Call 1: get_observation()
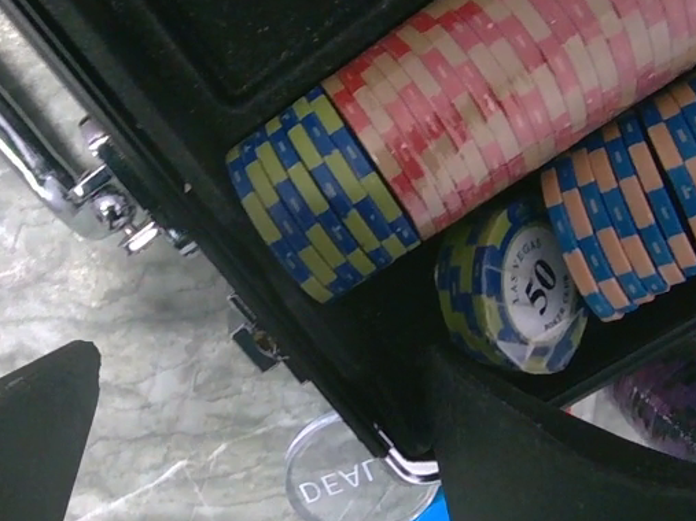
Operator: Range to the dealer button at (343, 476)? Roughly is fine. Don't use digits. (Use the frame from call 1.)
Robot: Nineteen centimetres
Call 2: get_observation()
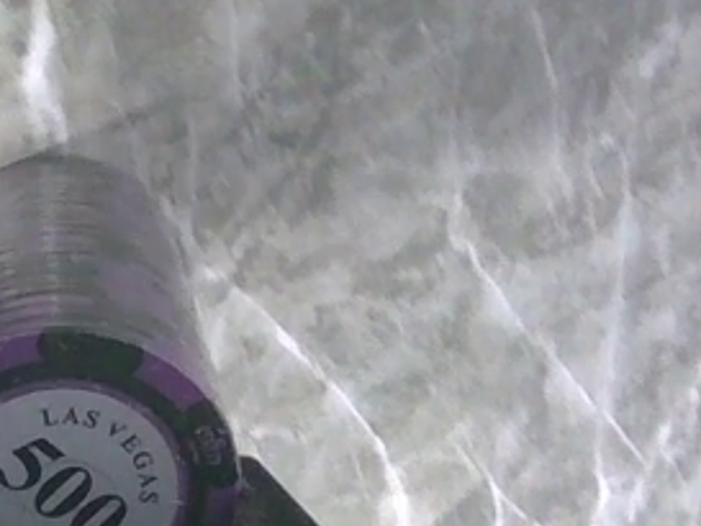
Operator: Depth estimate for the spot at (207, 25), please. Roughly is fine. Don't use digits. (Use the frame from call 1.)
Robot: Thirteen centimetres
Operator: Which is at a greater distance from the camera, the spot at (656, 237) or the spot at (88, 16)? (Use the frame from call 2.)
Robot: The spot at (656, 237)
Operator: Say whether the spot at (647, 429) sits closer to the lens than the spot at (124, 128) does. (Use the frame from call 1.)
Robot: No
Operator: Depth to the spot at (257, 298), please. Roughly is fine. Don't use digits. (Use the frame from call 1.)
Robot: Twelve centimetres
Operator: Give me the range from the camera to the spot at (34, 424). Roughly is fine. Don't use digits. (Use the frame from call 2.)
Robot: Eleven centimetres
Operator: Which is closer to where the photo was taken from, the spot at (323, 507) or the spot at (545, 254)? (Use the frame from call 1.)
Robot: The spot at (545, 254)
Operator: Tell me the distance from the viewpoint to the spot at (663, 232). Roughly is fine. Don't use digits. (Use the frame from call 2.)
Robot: Twenty-one centimetres
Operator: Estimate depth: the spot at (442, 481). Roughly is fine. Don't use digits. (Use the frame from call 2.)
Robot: Twenty-one centimetres
